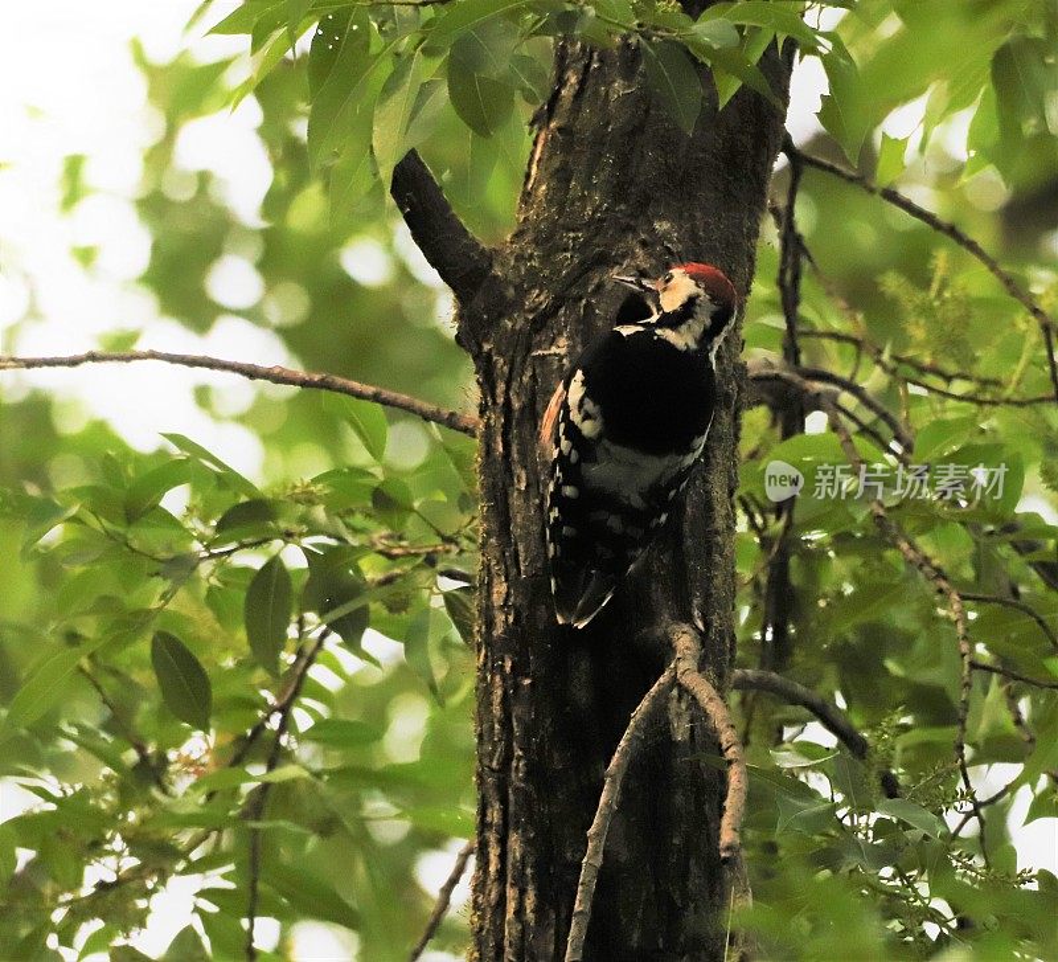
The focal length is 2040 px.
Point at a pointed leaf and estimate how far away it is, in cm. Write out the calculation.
Position in the image: (396, 113)
Endpoints: (382, 181), (413, 52)
Span in the image = sqrt((413 - 382)^2 + (181 - 52)^2) = 133 px
True span: about 6.4 cm
Depth = focal length * true span / span in the image = 2040 * 6.4 / 133 = 98.2 cm
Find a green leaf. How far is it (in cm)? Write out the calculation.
Position in the image: (344, 85)
Endpoints: (333, 158), (356, 8)
Span in the image = sqrt((356 - 333)^2 + (158 - 8)^2) = 152 px
True span: about 7.6 cm
Depth = focal length * true span / span in the image = 2040 * 7.6 / 152 = 102.0 cm
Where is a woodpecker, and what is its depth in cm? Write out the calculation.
Position in the image: (631, 433)
Endpoints: (560, 621), (694, 263)
Span in the image = sqrt((694 - 560)^2 + (621 - 263)^2) = 382 px
True span: about 22.4 cm
Depth = focal length * true span / span in the image = 2040 * 22.4 / 382 = 119.6 cm
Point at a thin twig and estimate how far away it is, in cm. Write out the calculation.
Position in the image: (939, 589)
Endpoints: (824, 394), (987, 859)
Span in the image = sqrt((987 - 824)^2 + (859 - 394)^2) = 493 px
True span: about 28.7 cm
Depth = focal length * true span / span in the image = 2040 * 28.7 / 493 = 118.8 cm
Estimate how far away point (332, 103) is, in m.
1.024
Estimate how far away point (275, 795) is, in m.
1.356
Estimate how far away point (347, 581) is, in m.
1.282
